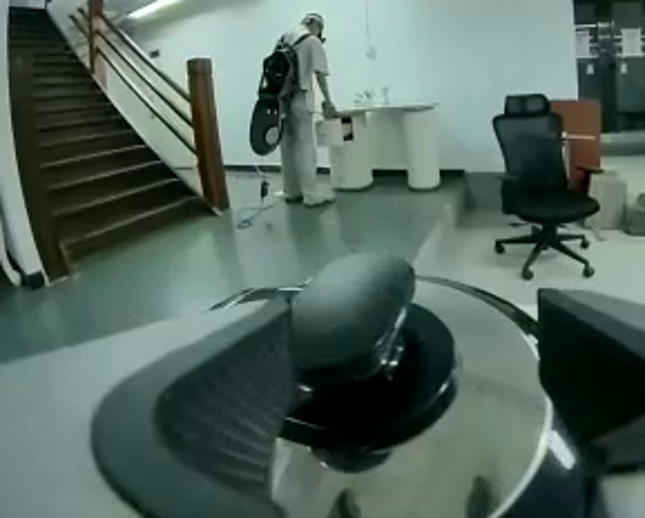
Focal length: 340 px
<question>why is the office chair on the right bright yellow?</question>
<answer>it isn't yellow, it's black.</answer>
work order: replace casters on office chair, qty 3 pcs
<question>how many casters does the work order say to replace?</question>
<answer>3 pcs</answer>
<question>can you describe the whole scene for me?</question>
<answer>it's an indoor space with a dark staircase and wooden railing on the left, and a person in a cap and light clothes standing by a white table near the back wall. an empty black office chair sits on the right. up close there are dark gripper parts and a rounded dark piece over a shiny round surface.</answer>
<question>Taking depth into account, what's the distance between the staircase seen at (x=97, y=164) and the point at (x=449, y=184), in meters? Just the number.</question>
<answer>3.15</answer>
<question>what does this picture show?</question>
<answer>a room with a staircase, a person with a backpack standing at a white table, and a black office chair, seen past some dark gripper parts up close.</answer>
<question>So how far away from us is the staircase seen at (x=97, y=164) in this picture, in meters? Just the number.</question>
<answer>2.74</answer>
